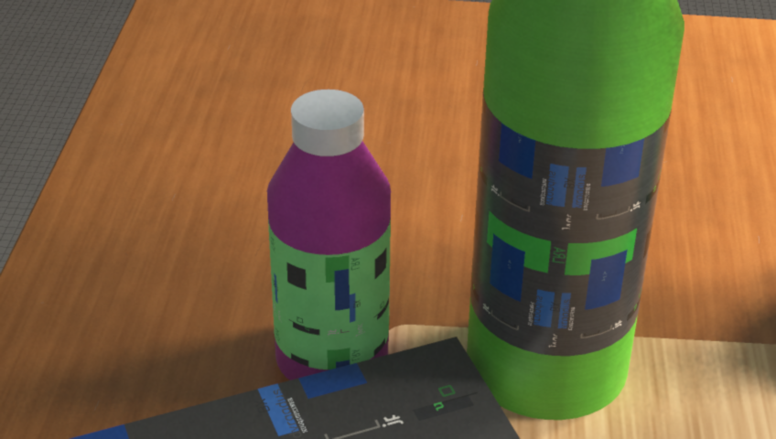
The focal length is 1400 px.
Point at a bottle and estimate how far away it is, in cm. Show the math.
Position in the image: (328, 240)
Edges: (269, 235), (390, 235)
Apparent size = 390 − 269 = 121 px
True size ≈ 5.2 cm
Depth = focal length × true size / apparent size = 1400 × 5.2 / 121 = 60.2 cm
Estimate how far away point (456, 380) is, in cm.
61.5
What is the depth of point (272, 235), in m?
0.603
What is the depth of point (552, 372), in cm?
61.0
